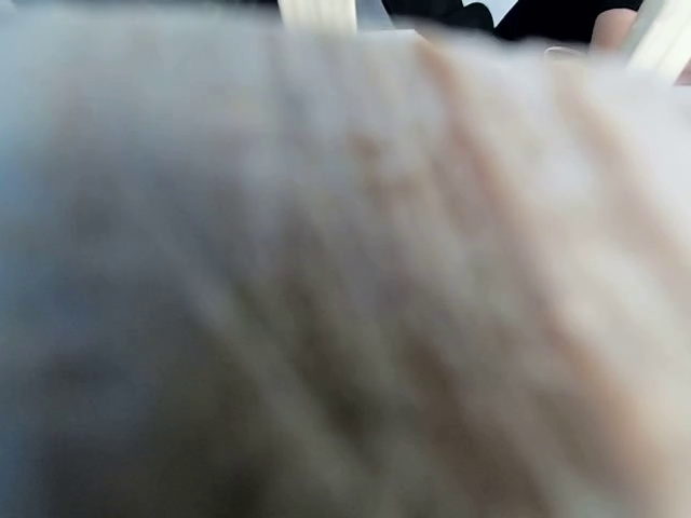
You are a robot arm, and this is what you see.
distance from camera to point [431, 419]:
6.2 cm
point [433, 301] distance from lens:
7.4 cm
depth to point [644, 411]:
6.8 cm
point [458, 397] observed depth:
6.5 cm
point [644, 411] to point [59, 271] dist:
12.5 cm
